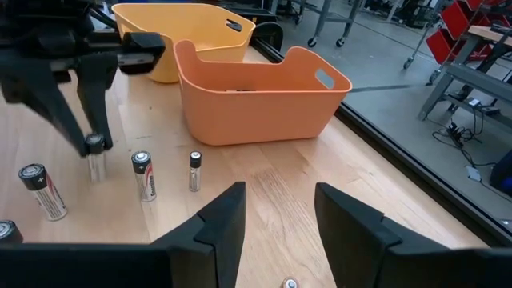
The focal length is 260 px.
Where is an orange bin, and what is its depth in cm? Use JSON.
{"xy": [254, 102], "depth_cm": 26.2}
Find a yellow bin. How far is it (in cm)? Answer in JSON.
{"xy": [203, 23], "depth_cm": 50.5}
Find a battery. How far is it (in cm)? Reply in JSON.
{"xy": [33, 174], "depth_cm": 17.3}
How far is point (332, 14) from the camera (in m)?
3.658
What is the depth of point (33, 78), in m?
0.186
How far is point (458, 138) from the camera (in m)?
2.299
